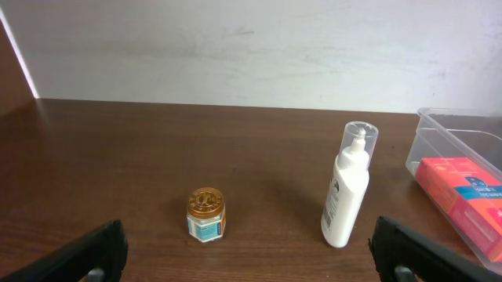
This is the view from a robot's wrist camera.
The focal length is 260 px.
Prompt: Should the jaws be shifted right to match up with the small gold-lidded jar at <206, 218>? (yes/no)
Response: no

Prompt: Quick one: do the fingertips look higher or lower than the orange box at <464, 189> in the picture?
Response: In the picture, the fingertips appear lower than the orange box at <464, 189>.

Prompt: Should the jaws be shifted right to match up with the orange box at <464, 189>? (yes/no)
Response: yes

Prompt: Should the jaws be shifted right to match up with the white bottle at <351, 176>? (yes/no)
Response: yes

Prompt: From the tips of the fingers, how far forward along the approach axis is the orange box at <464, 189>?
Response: Something like 18 centimetres.

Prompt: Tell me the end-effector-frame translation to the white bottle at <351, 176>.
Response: The gripper should go 9 centimetres right, 6 centimetres down and 13 centimetres forward.

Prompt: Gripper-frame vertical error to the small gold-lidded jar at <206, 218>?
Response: Move the gripper 12 centimetres down.

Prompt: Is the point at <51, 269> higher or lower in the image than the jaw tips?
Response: The point at <51, 269> is lower in the image.

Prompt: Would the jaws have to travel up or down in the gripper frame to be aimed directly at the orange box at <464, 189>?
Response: To aim directly at the orange box at <464, 189>, the end effector must shift, in its own frame, down.

